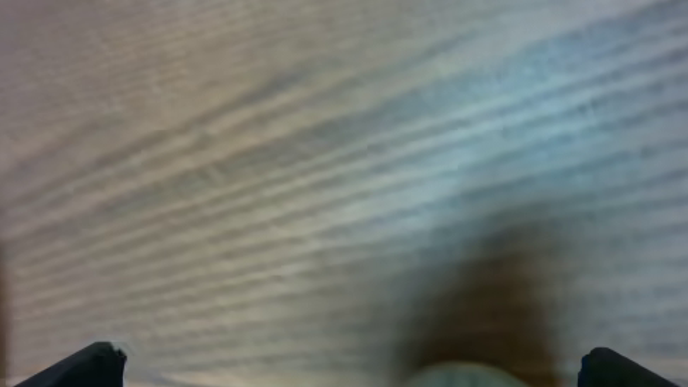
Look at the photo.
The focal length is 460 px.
Does the camera see pixel (489, 187) from a shorter distance than pixel (187, 301)? Yes or no?
yes
Range to pixel (129, 122)? In centimetres, please. Tell me briefly.
Pixel (129, 122) sits about 21.4 cm away.
which is deeper pixel (383, 30) or pixel (139, 374)
Tell me briefly.
The farther one is pixel (139, 374).
Quick one: depth of pixel (428, 100)? In centimetres, please. Tell me briefly.
Pixel (428, 100) sits about 16.9 cm away.
Please tell me the depth of pixel (469, 136) as seen from the camera. In centimetres, please. Tell me briefly.
Close to 16.3 cm.
Please compute the straight-line distance between pixel (489, 187) and pixel (187, 301). In centimetres, please. Tell me briefly.
Just about 13.4 cm.
